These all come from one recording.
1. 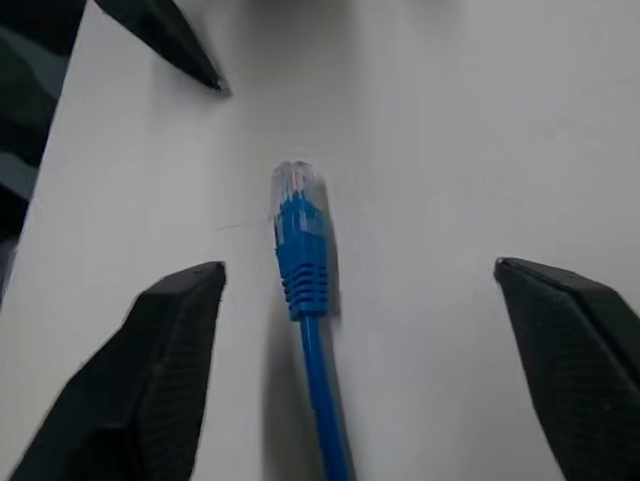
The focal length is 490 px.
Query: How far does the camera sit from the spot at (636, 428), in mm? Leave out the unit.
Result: 61
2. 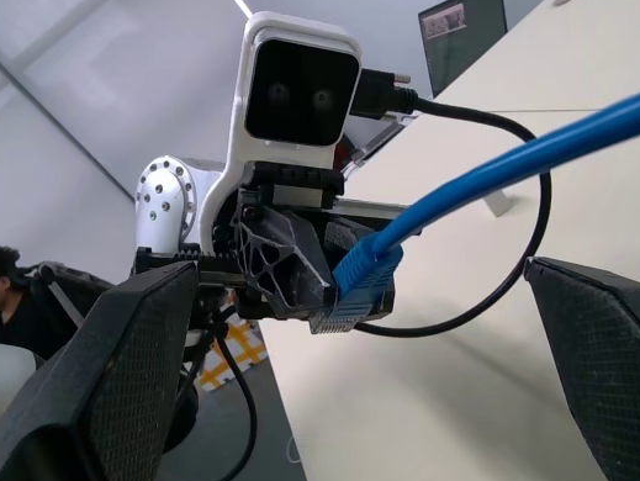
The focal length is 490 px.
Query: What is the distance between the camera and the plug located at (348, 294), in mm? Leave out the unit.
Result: 105
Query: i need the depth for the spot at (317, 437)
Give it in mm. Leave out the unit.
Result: 367
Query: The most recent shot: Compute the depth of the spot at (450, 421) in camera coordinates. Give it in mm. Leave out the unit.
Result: 302
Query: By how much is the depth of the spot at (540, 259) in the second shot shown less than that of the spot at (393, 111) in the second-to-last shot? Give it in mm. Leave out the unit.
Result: 54
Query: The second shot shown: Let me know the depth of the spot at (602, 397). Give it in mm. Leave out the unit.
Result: 76
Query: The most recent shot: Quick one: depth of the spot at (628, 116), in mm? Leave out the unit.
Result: 60
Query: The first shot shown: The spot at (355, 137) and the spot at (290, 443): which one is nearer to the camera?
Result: spot at (290, 443)
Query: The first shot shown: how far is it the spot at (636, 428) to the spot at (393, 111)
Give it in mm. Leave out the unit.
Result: 114
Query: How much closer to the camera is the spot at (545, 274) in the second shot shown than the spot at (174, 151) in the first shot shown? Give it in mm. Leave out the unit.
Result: 75
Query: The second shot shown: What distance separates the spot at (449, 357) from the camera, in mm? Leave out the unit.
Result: 342
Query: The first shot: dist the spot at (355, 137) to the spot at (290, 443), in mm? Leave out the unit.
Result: 90
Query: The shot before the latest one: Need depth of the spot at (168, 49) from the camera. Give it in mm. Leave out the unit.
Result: 160
